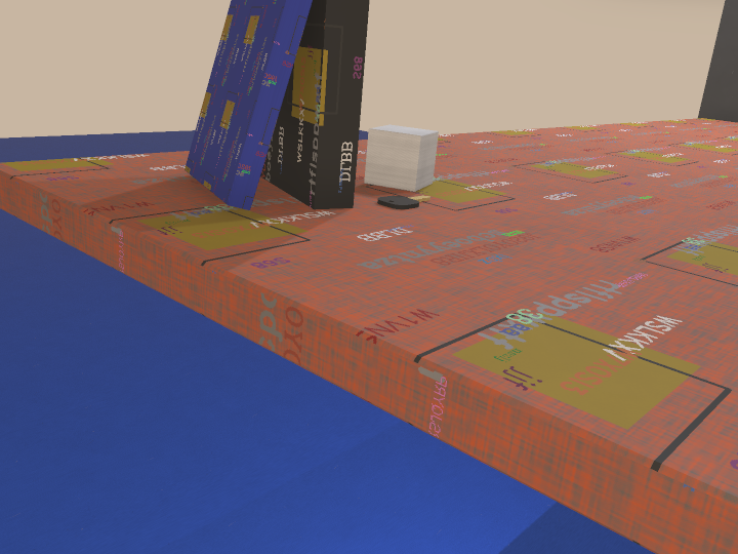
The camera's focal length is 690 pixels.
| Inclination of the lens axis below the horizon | 19 deg |
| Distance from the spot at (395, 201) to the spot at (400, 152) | 7cm |
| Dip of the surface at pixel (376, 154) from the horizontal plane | 90 deg |
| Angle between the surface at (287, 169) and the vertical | 0 deg |
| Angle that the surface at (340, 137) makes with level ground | 90 deg |
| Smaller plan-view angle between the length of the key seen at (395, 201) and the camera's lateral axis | 46 deg |
